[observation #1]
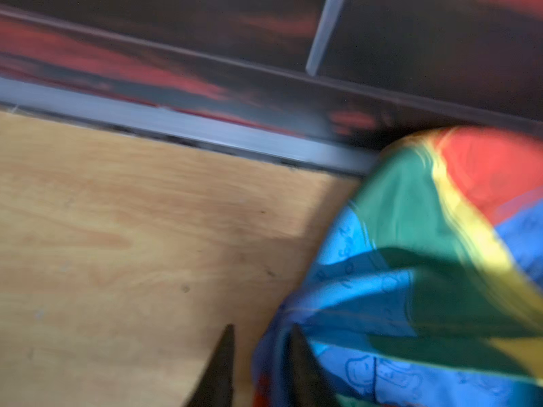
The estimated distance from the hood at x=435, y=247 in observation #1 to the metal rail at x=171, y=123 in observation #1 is 8 inches.
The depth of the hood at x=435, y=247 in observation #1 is 6 inches.
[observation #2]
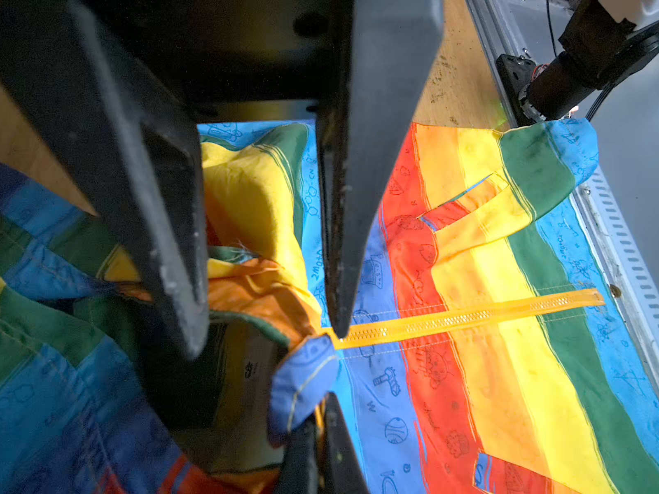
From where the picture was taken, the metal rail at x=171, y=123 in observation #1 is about 6 inches away.
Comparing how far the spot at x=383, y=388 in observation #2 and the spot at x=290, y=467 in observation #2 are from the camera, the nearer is the spot at x=290, y=467 in observation #2.
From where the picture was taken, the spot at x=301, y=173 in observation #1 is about 7 inches away.
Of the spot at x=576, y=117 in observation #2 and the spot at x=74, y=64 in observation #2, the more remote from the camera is the spot at x=576, y=117 in observation #2.
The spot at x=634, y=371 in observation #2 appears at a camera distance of 12 inches.
